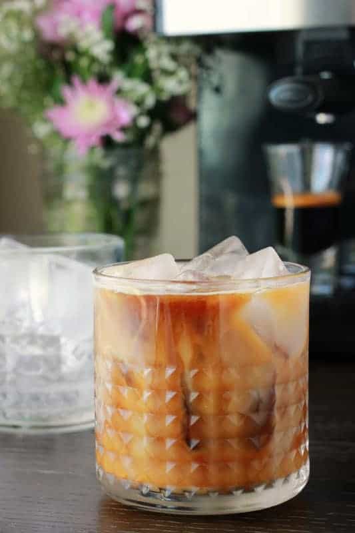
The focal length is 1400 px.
Question: How long is the glass rim at (204, 284) in reality? Use centimetres.
Answer: Looks like 8.4 cm.

Question: Before I do anything, I need to know how wide the iced coffee drink is. Use centimetres.
Answer: It's about 8.4 cm across.

Question: Depth of the iced coffee drink from the viewer? Use centimetres.
Answer: It's about 55.0 cm away.

Question: Next, the distance between the ice cube at (147, 268) and the glass rim at (204, 284). Use centimetres.
Answer: ~3.4 cm

